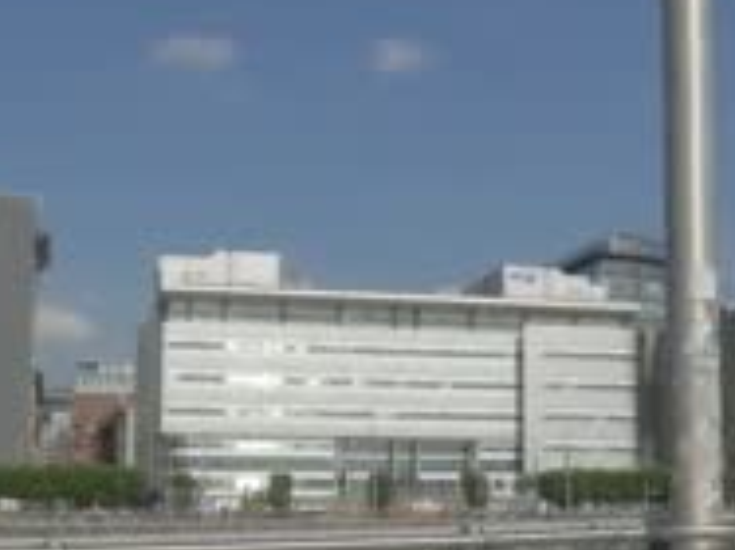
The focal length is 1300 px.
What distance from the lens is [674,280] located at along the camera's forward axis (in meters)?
5.96

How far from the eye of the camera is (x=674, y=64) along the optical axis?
610 cm

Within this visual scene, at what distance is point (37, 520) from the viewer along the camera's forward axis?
73.9 metres

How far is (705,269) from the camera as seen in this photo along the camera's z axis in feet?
19.5

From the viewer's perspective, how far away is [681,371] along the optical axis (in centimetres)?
584

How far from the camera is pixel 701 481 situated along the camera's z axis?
5.72 metres

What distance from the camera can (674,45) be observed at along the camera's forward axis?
20.0 feet
